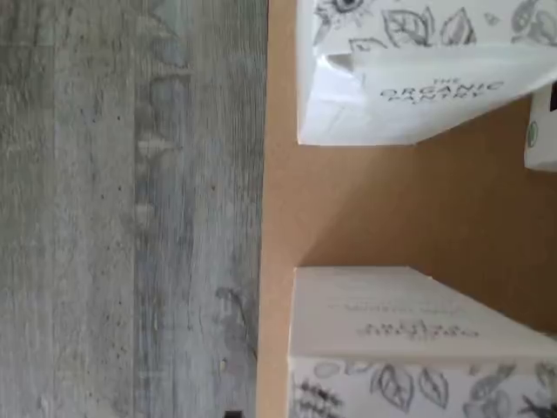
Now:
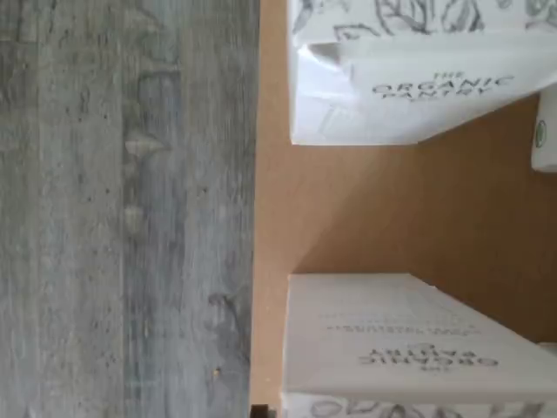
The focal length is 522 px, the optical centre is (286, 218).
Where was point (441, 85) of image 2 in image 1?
[440, 90]
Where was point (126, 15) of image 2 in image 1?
[139, 21]
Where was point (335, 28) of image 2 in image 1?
[350, 41]
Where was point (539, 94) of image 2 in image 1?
[530, 97]
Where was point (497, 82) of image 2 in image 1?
[489, 87]
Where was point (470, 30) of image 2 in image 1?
[465, 43]
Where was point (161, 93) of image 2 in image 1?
[172, 96]
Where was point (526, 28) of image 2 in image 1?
[513, 42]
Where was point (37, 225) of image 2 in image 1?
[52, 221]
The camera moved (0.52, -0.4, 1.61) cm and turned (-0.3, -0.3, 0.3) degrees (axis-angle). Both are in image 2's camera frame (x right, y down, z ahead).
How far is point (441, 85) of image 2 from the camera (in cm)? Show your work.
Match in image 1: (440, 90)
Lens distortion: small
Corrected for the turn = (440, 90) rotated by (0.3, 0.3, -0.3) degrees = (442, 86)
Parallax in x = 442 - 441 = 1 px, too small to triangulate
Estimated depth ≈ 11.6 cm
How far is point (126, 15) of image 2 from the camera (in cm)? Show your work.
Match in image 1: (139, 21)
Lens distortion: small
Corrected for the turn = (139, 21) rotated by (0.3, 0.3, -0.3) degrees = (141, 19)
Parallax in x = 141 - 126 = 15 px
Pixels from centre = 141 - 286 = -145 px
Depth = (focal length · move right - pixels from centre · move ahead) / parallax = (522 · 0.52 - (-145) · 1.61) / 15 = (271.44 - (-233.45)) / 15 = 504.89 / 15 = 33.7 cm
